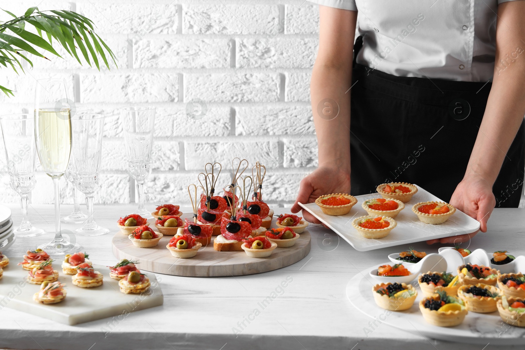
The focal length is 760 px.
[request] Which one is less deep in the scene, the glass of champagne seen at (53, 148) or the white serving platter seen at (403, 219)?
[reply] The glass of champagne is closest.
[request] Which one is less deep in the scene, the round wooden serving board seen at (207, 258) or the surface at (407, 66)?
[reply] The round wooden serving board seen at (207, 258) is closest.
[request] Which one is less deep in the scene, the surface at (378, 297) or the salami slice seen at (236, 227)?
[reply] The surface at (378, 297) is closest.
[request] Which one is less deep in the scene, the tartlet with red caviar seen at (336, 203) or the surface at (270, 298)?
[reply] The surface at (270, 298) is closest.
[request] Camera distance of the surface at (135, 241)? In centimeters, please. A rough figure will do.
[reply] The camera is 105 cm from the surface at (135, 241).
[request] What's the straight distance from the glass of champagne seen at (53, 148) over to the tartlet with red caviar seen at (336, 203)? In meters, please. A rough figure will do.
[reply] Around 0.43 m.
